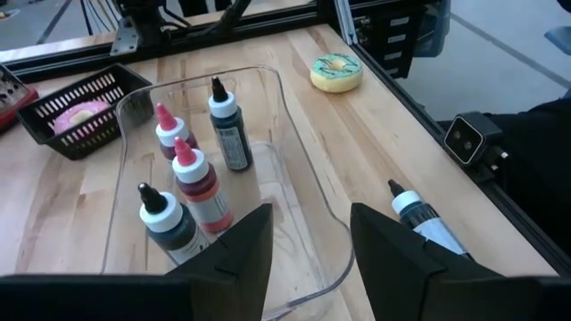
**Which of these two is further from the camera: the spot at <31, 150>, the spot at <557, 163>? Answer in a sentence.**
Between the spot at <31, 150> and the spot at <557, 163>, the object deeper in the scene is the spot at <31, 150>.

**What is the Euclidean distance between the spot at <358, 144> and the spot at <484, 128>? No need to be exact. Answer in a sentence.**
The spot at <484, 128> lies at a distance from the spot at <358, 144> of about 138 mm.

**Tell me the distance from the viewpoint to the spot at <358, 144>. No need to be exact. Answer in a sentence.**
The photo places the spot at <358, 144> at a depth of 376 mm.

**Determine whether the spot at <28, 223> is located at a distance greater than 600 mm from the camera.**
Nope

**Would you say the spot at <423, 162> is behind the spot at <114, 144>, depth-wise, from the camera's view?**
Nope

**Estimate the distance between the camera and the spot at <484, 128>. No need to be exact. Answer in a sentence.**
The spot at <484, 128> has a depth from the camera of 302 mm.

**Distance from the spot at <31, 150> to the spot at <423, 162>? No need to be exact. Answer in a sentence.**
The direct distance between the spot at <423, 162> and the spot at <31, 150> works out to 541 mm.

